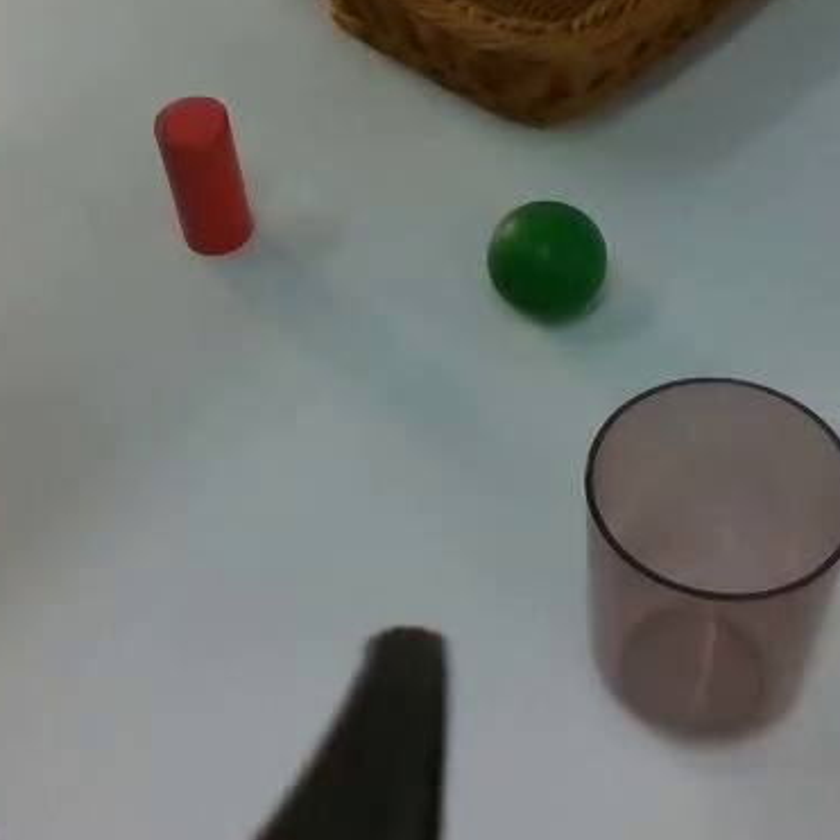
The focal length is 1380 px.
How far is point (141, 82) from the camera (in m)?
0.64
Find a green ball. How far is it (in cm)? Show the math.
Position in the image: (549, 247)
Edges: (487, 261), (605, 261)
Size in pixels = 605 - 487 = 118 px
Physical size ~ 4.3 cm
Distance from the camera = focal length * physical size / size in pixels = 1380 * 4.3 / 118 = 50.3 cm
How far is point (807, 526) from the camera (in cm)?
37.2
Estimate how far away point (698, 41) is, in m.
0.63
